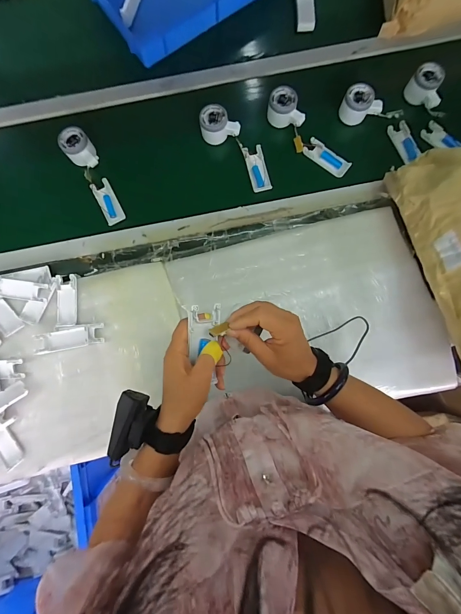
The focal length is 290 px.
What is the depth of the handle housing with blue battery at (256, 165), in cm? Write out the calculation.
Edge pixels: (245, 147), (258, 192)
Physical size ~ 10.3 cm
Size in pixels = sqrt((258 - 245)**2 + (192 - 147)**2) = 47 px
Depth = focal length * physical size / size in pixels = 290 * 10.3 / 47 = 63.6 cm
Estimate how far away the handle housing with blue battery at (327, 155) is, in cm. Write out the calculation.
Edge pixels: (305, 145), (345, 173)
Physical size ~ 10.8 cm
Size in pixels = sqrt((345 - 305)**2 + (173 - 145)**2) = 49 px
Depth = focal length * physical size / size in pixels = 290 * 10.8 / 49 = 63.9 cm
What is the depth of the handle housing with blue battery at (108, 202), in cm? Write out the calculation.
Edge pixels: (102, 178), (123, 221)
Physical size ~ 10.3 cm
Size in pixels = sqrt((123 - 102)**2 + (221 - 178)**2) = 48 px
Depth = focal length * physical size / size in pixels = 290 * 10.3 / 48 = 62.2 cm
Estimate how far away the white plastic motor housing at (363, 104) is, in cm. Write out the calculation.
Edge pixels: (339, 106), (383, 106)
Physical size ~ 9.4 cm
Size in pixels = 383 - 339 = 44 px
Depth = focal length * physical size / size in pixels = 290 * 9.4 / 44 = 62.0 cm
